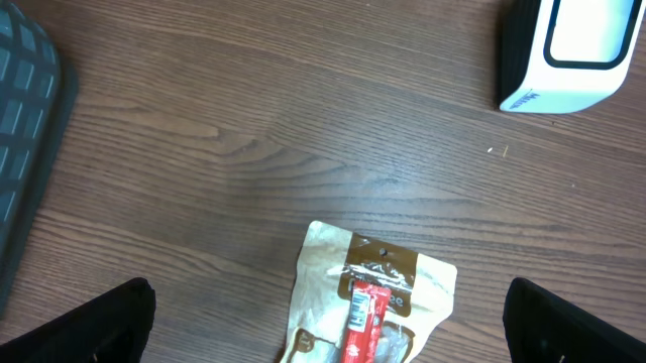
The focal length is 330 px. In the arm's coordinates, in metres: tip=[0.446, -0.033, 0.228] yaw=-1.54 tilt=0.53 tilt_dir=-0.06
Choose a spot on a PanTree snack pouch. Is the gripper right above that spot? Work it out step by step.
PanTree snack pouch: pixel (344, 257)
Going straight down, the gripper lands at: (309, 233)
Error right in the image ≈ 0.035 m
Error up in the image ≈ -0.024 m
Image right, in the arm's axes = (cos(yaw), sin(yaw)) = (cos(-1.54), sin(-1.54)) = (0.031, -1.000)
Image up, in the arm's axes = (-sin(yaw), cos(yaw)) = (1.000, 0.031)
Move = error right * image right + error up * image up = 0.035 * (0.031, -1.000) + (-0.024) * (1.000, 0.031) = (-0.023, -0.036) m
New position = tip + move = (0.446, -0.033) + (-0.023, -0.036) = (0.423, -0.069) m
Length of the move = sqrt((-0.023)^2 + (-0.036)^2) = 0.043 m
Lined up (within 0.02 m)? 0.043 >= 0.02, so no
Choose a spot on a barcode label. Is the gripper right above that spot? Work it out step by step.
Barcode label: pixel (359, 306)
Going straight down, the gripper lands at: (309, 233)
Error right in the image ≈ 0.047 m
Error up in the image ≈ -0.065 m
Image right, in the arm's axes = (cos(yaw), sin(yaw)) = (cos(-1.54), sin(-1.54)) = (0.031, -1.000)
Image up, in the arm's axes = (-sin(yaw), cos(yaw)) = (1.000, 0.031)
Move = error right * image right + error up * image up = 0.047 * (0.031, -1.000) + (-0.065) * (1.000, 0.031) = (-0.064, -0.049) m
New position = tip + move = (0.446, -0.033) + (-0.064, -0.049) = (0.382, -0.082) m
Length of the move = sqrt((-0.064)^2 + (-0.049)^2) = 0.081 m
Lined up (within 0.02 m)? 0.081 >= 0.02, so no
